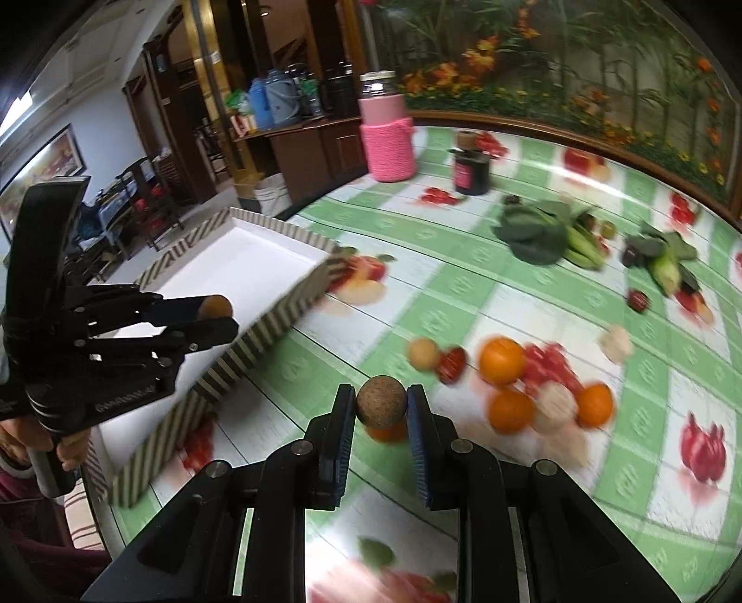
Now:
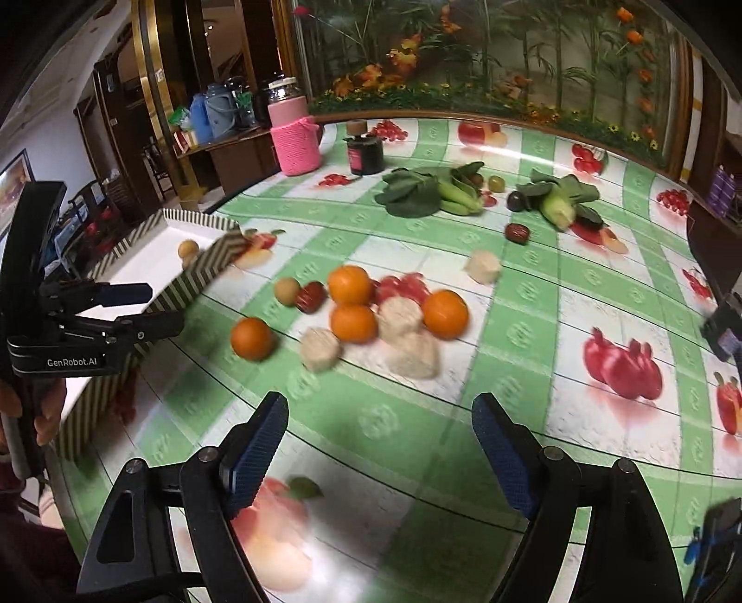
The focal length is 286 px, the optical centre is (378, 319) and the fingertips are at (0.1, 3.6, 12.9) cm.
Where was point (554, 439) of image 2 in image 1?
[650, 524]
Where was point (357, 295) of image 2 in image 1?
[513, 375]
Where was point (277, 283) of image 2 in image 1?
[412, 343]
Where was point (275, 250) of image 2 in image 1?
[387, 284]
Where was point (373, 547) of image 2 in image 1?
out of view
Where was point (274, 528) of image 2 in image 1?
out of view
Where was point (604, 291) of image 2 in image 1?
[698, 370]
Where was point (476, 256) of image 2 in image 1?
[614, 332]
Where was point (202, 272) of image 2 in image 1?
[297, 304]
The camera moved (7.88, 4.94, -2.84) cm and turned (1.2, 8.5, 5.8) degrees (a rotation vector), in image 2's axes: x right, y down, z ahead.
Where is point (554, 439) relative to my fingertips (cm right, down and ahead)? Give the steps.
Same point in image 1: (650, 524)
Lens distortion: too large to triangulate
Depth ≈ 13.7 cm
Right of the camera ≈ 10.6 cm
Down from the camera ≈ 7.3 cm
Offset = (right, down, depth) - fingertips = (10.6, 7.3, 13.7) - (0.1, 3.6, 12.9) = (10.5, 3.7, 0.8) cm
Between the fingers? no
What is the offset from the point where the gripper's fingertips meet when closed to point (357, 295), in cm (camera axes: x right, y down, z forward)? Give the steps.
Same point in image 1: (513, 375)
Lens distortion: too large to triangulate
Depth ≈ 20.5 cm
Right of the camera = (x - centre x) · depth / focal length = (357 - 378) · 20.5 / 286 = -1.5 cm
Down from the camera = (y - centre y) · depth / focal length = (295 - 319) · 20.5 / 286 = -1.7 cm
Offset = (right, down, depth) - fingertips = (-1.5, -1.7, 20.5) - (0.1, 3.6, 12.9) = (-1.6, -5.3, 7.6) cm
Between the fingers? no
